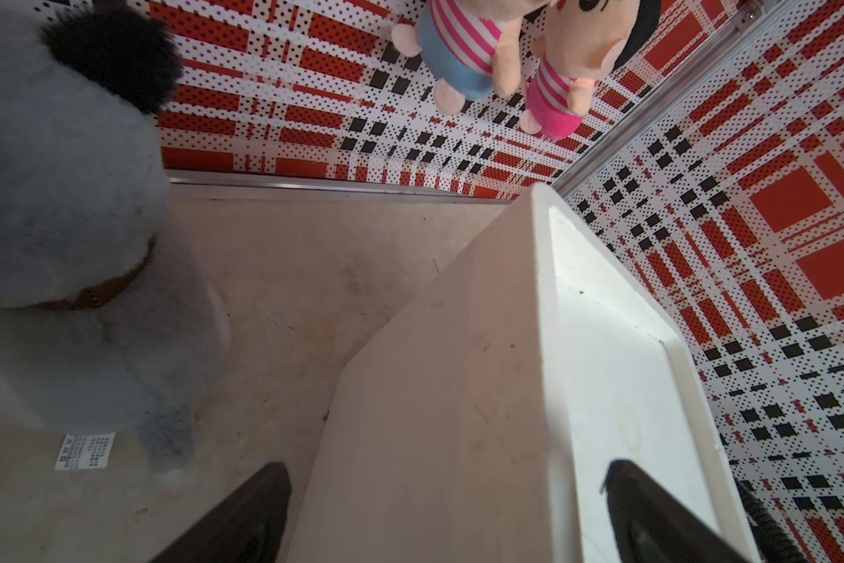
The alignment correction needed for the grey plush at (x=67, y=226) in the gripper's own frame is 157 millimetres to the left and 48 millimetres up.
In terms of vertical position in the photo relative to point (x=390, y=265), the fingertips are further down.
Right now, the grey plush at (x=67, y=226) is 179 millimetres from the gripper tips.
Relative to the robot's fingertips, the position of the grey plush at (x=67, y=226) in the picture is higher.
